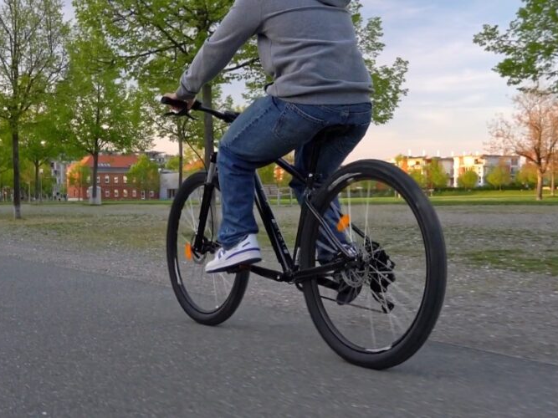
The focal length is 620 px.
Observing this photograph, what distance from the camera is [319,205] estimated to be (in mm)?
2962

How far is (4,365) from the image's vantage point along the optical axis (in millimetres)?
2853

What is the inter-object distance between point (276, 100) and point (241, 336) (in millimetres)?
1307

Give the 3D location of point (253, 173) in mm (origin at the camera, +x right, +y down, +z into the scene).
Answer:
(-136, -186, 3252)

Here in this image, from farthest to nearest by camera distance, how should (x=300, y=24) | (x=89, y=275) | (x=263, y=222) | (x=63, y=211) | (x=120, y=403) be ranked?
(x=63, y=211) → (x=89, y=275) → (x=263, y=222) → (x=300, y=24) → (x=120, y=403)

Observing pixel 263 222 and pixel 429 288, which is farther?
pixel 263 222

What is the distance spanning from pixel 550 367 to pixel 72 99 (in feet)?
68.3

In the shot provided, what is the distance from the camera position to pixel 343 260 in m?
2.88

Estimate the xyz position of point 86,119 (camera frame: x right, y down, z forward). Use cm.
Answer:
(-1293, -599, 4168)

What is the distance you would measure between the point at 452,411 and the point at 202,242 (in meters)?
2.16

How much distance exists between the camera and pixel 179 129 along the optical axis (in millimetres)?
38580

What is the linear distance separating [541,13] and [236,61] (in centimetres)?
1066

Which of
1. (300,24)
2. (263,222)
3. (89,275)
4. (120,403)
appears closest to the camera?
(120,403)

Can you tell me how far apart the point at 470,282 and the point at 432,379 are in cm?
330

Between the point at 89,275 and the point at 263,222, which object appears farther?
the point at 89,275

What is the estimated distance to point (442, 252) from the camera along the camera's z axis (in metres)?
2.45

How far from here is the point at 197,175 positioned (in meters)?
3.97

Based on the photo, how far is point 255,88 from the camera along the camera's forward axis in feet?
49.7

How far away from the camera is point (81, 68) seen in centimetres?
1405

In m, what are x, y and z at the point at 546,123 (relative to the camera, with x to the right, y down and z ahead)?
(21.55, -6.90, 50.40)

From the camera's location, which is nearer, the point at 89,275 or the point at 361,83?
the point at 361,83

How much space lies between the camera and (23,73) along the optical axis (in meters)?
20.7

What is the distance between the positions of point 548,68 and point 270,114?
19.6 m
